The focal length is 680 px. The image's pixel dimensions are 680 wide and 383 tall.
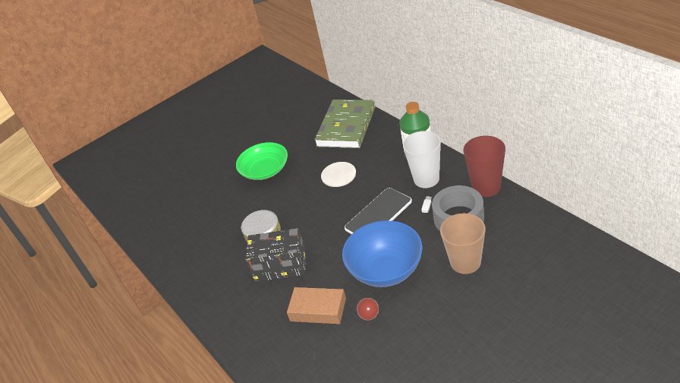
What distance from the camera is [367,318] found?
129.6 centimetres

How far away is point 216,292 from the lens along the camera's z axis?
1444mm

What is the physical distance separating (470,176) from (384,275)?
29.7cm

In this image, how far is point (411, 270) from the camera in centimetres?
132.0

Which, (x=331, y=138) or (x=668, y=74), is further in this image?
(x=331, y=138)

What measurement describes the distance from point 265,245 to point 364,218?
23.8cm

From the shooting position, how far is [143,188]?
1749 mm

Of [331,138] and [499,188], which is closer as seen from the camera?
[499,188]

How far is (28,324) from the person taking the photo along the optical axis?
245.2 cm

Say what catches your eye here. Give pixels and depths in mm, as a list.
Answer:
- bowl (382, 253): 1429 mm
- cup (464, 234): 1369 mm
- ball (367, 308): 1290 mm
- can (259, 223): 1522 mm

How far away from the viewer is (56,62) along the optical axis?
1.79m

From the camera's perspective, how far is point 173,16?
6.364 feet

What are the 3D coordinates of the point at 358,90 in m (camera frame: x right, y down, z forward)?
(0.064, -0.346, 2.332)

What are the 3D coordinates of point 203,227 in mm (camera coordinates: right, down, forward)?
(-323, 85, 1600)

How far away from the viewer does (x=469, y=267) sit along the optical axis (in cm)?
133.9

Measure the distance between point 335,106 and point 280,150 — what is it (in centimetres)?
20.7

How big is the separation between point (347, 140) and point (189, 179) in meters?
0.42

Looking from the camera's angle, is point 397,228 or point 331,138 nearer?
point 397,228
